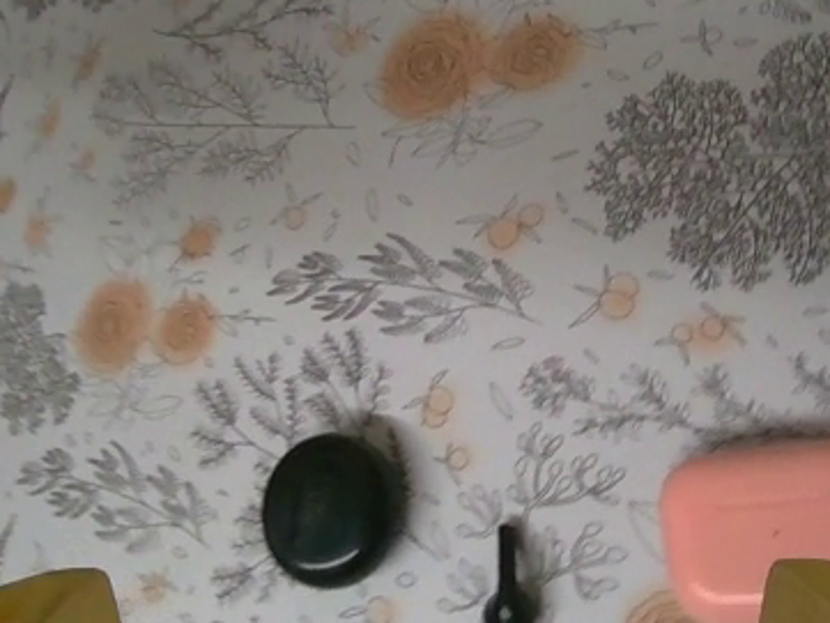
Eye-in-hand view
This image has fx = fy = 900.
Operator: If I put my fingers on the left side of the tiny black earbud at (511, 608), from the camera's view, are they between the tiny black earbud at (511, 608) and the black round disc?
Robot: yes
Operator: After rotating the image a quarter turn to the left, would the black round disc sit below or above the tiny black earbud at (511, 608)?
Robot: below
